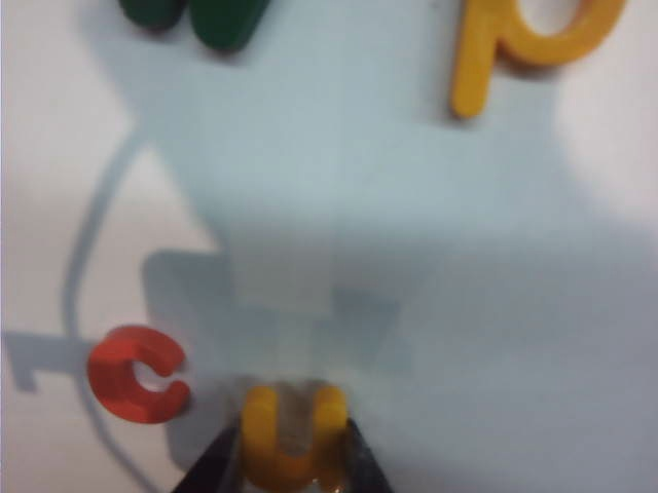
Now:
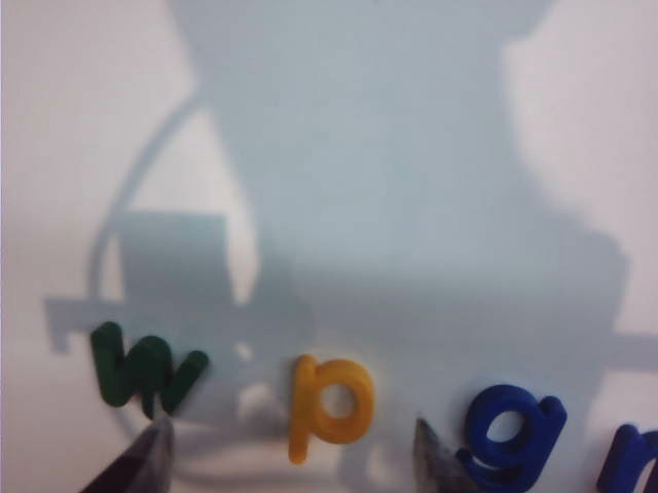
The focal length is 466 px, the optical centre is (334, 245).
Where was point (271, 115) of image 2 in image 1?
out of view
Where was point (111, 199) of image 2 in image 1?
out of view
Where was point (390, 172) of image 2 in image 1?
out of view
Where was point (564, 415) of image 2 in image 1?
out of view
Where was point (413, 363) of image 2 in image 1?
out of view
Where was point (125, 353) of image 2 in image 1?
out of view
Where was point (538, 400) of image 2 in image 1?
out of view
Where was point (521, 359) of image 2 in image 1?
out of view
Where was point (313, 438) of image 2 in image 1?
[491, 86]
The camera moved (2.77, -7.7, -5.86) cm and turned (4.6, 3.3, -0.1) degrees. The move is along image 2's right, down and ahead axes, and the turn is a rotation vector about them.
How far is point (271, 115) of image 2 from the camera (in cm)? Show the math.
Match in image 1: out of view, so can't triangulate
Estimated depth ≈ 11.4 cm
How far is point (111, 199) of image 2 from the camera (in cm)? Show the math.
Match in image 1: out of view, so can't triangulate
Estimated depth ≈ 12.5 cm
